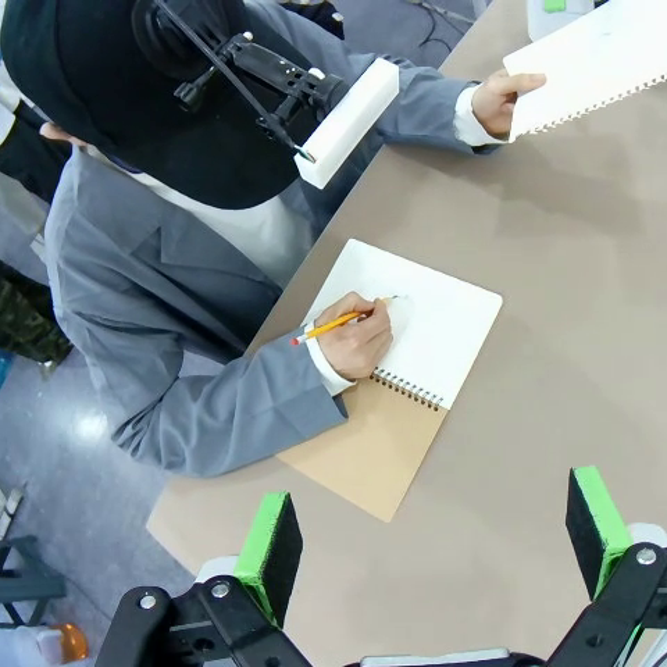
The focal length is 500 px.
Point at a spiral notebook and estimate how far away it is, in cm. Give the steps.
Position in the image: (366, 459)
Endpoints: (320, 483), (425, 267)
Size in pixels = sqrt((425 - 320)**2 + (483 - 267)**2) = 240 px
Physical size ~ 28.1 cm
Depth = focal length * physical size / size in pixels = 500 * 28.1 / 240 = 58.5 cm
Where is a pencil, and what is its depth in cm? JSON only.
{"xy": [331, 325], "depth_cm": 51.6}
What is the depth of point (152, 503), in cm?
156.2
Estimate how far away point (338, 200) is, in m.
0.700
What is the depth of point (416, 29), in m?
1.877
